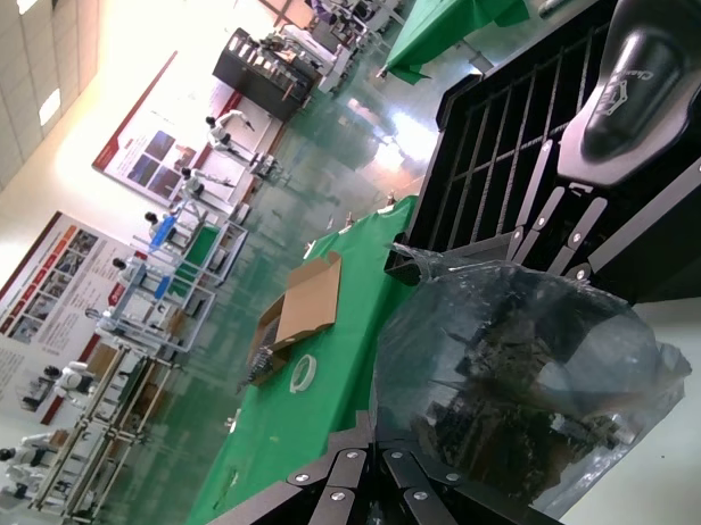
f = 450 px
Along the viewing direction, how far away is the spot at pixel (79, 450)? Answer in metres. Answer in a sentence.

In this image, the depth of the spot at pixel (79, 450) is roughly 5.84m.

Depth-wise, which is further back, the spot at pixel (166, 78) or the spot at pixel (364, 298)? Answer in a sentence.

For the spot at pixel (166, 78) versus the spot at pixel (364, 298), the deeper object is the spot at pixel (166, 78).

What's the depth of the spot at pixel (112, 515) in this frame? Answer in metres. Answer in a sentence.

The distance between the lens and the spot at pixel (112, 515) is 5.51m.

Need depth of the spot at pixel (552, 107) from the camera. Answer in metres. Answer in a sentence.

Seen from the camera, the spot at pixel (552, 107) lies at a depth of 0.50m.

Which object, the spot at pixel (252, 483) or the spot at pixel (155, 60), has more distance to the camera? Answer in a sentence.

Between the spot at pixel (252, 483) and the spot at pixel (155, 60), the greater distance from the camera belongs to the spot at pixel (155, 60).

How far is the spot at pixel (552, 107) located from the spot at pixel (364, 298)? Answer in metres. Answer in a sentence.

The spot at pixel (552, 107) and the spot at pixel (364, 298) are 0.60m apart.

